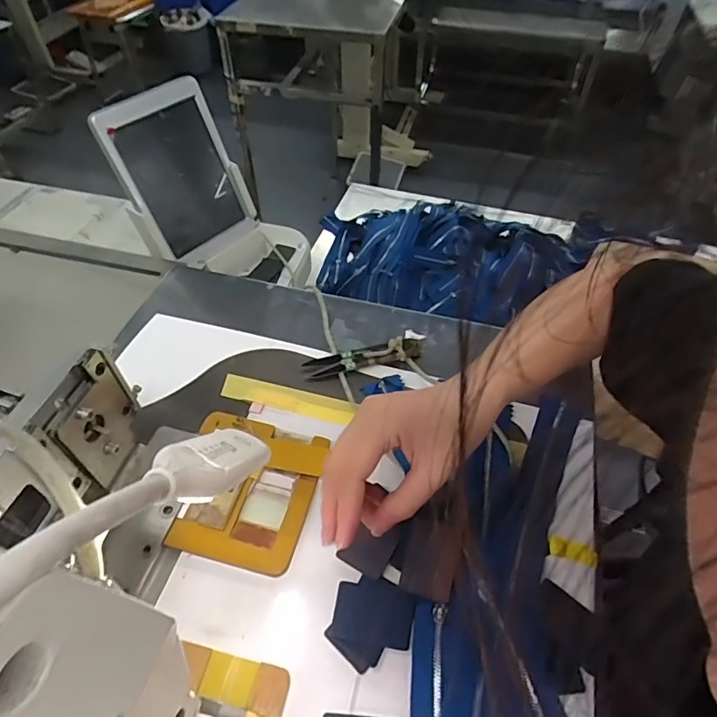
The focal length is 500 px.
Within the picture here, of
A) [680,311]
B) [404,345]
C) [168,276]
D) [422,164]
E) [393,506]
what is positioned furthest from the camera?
[422,164]

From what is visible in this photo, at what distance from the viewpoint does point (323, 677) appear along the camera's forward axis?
311 millimetres

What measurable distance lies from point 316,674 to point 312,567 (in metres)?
0.065

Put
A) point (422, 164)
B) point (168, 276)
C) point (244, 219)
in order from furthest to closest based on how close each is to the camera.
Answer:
point (422, 164) > point (244, 219) > point (168, 276)

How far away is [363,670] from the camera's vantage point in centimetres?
31.4

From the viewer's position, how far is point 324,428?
0.426 metres

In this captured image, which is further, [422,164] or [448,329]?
[422,164]

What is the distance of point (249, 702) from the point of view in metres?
0.300

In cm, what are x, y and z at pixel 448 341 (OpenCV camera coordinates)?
(9.0, -1.7, 49.9)

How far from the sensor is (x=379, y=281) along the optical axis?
0.839 meters

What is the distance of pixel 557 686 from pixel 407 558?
118 millimetres

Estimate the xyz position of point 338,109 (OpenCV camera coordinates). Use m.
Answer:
(-0.081, -1.025, 2.041)

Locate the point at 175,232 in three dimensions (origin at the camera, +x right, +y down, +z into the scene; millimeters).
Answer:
(-246, -170, 665)

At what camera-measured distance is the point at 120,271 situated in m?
0.573

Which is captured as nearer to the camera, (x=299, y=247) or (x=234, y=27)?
(x=299, y=247)

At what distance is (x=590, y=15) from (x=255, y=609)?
2.649 metres

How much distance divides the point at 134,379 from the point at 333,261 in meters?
0.546

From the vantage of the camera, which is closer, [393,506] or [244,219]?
[393,506]

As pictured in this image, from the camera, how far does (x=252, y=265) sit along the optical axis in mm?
760

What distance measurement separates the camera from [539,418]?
0.436 m

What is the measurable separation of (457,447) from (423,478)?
29 millimetres

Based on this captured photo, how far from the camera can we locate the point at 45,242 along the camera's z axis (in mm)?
613

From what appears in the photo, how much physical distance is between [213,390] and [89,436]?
12.3 cm
